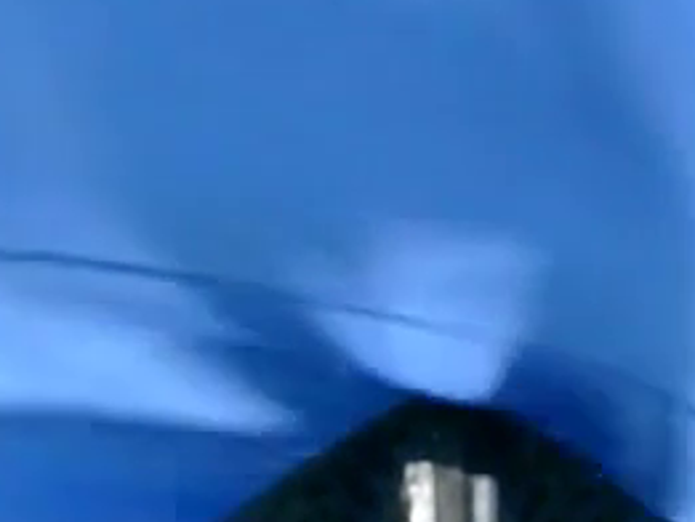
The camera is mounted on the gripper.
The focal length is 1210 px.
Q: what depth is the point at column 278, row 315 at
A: It's roughly 12.7 cm from the lens.
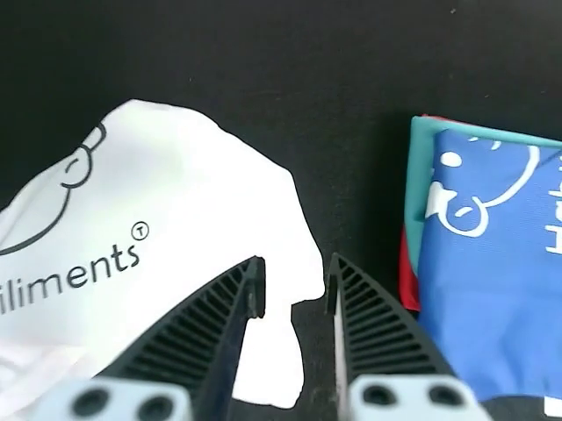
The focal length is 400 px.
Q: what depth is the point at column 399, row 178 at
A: It's roughly 30.5 cm from the lens.
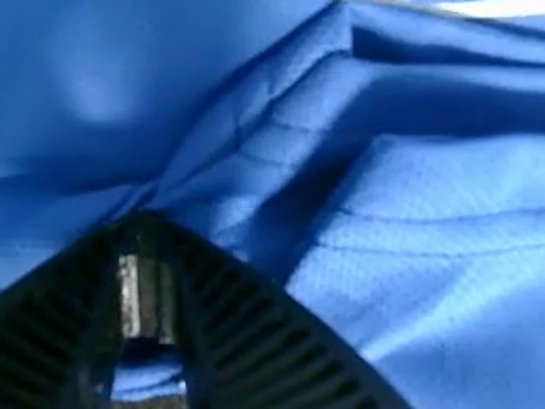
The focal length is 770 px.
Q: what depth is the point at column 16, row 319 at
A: It's roughly 10.0 cm from the lens.
